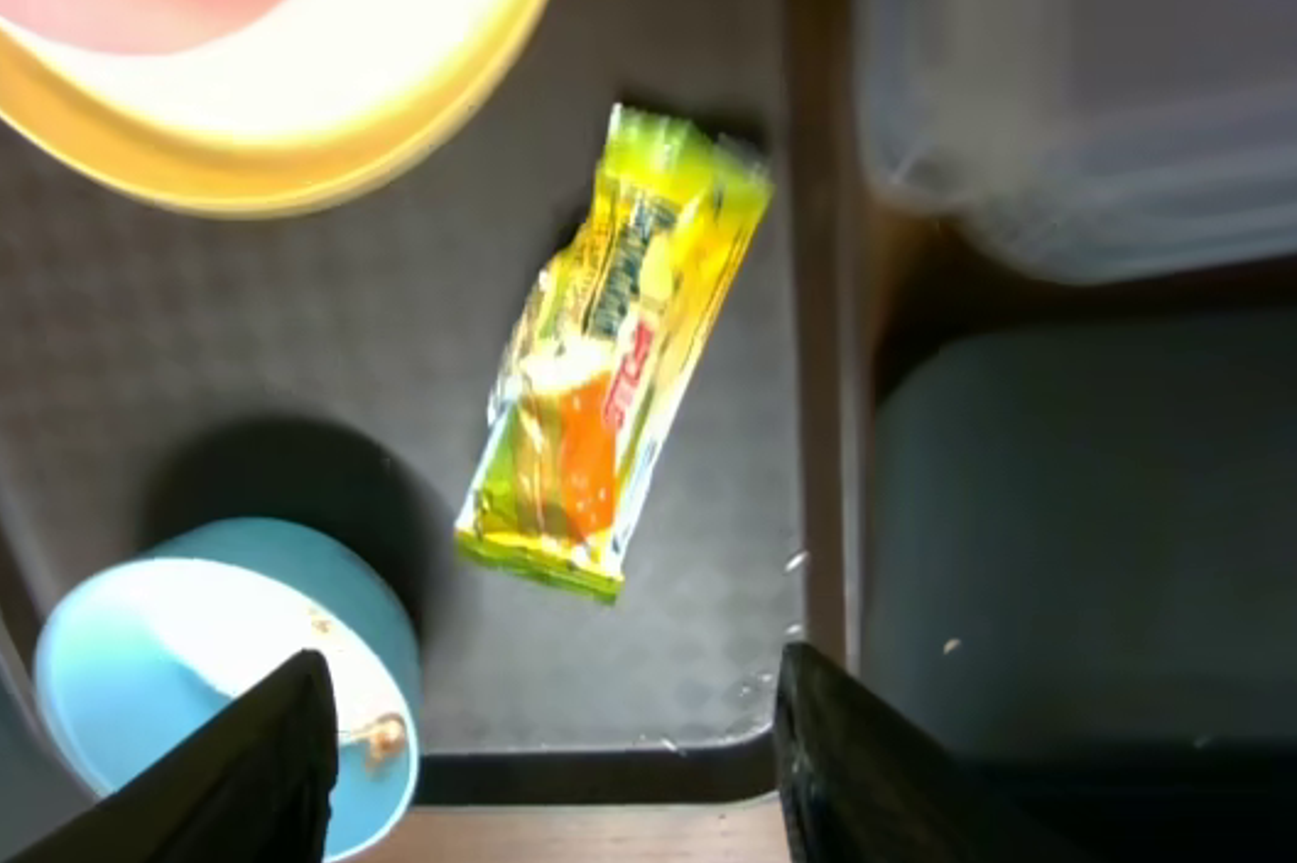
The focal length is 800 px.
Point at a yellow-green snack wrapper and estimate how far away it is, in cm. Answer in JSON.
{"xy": [609, 418], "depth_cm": 22.3}
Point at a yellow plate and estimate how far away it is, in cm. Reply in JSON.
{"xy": [231, 109], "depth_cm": 20.9}
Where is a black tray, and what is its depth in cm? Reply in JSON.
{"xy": [1102, 550], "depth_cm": 22.7}
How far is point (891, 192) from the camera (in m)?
0.197
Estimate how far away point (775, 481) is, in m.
0.232
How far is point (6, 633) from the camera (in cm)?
28.5
